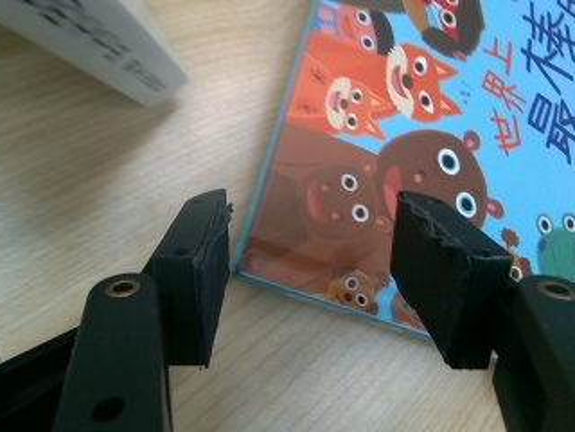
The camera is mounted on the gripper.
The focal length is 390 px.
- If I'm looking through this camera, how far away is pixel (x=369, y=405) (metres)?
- 0.131 m
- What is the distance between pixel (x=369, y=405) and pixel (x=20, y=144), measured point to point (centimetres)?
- 13.4 cm
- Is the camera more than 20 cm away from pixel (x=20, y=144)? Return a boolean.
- false
